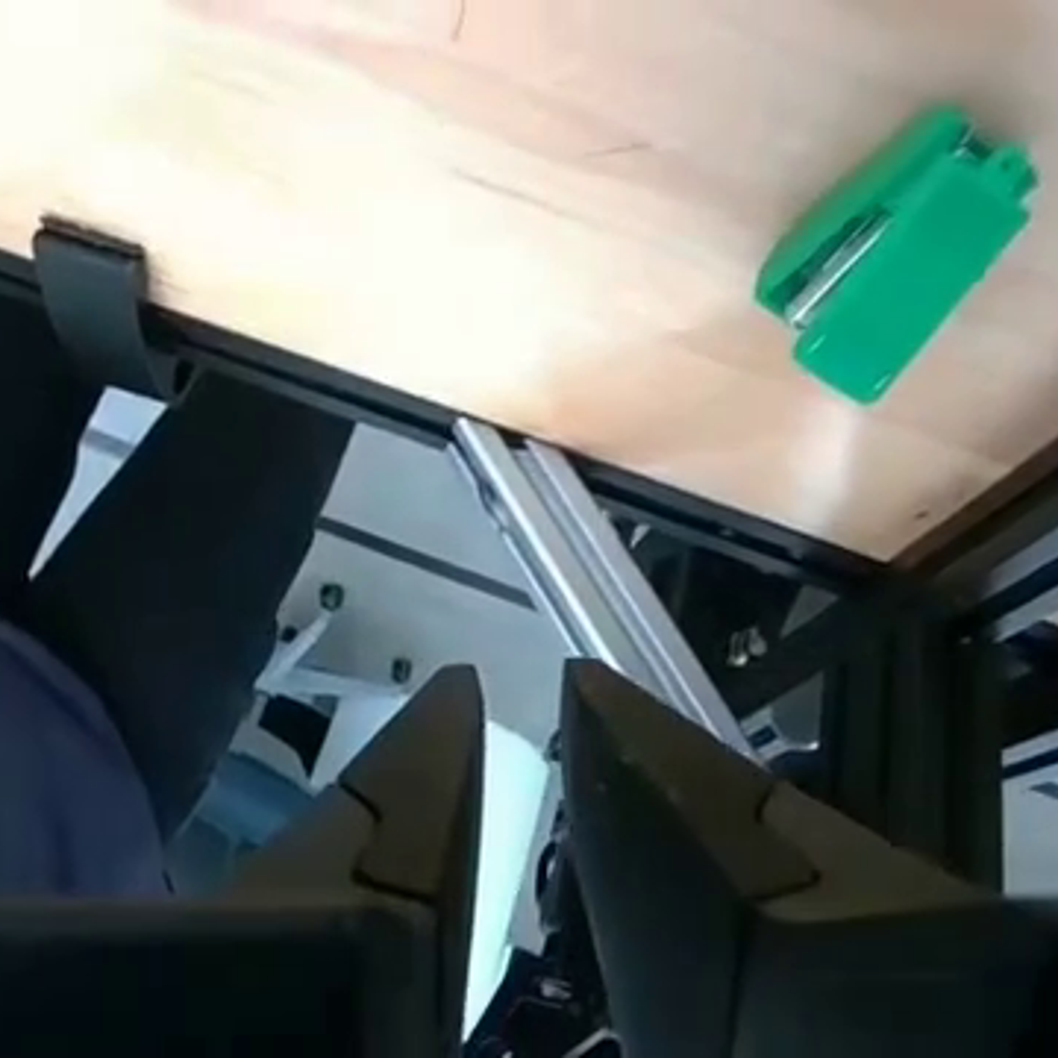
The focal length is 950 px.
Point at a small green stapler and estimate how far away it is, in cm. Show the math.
Position in the image: (891, 263)
Endpoints: (794, 359), (988, 138)
Apparent size = √((988 − 794)² + (359 − 138)²) = 294 px
Real size ≈ 4.0 cm
Distance from the camera = focal length × real size / apparent size = 950 × 4.0 / 294 = 12.9 cm
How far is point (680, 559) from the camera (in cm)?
24.5
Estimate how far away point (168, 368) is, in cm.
24.8
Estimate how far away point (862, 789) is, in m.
0.20
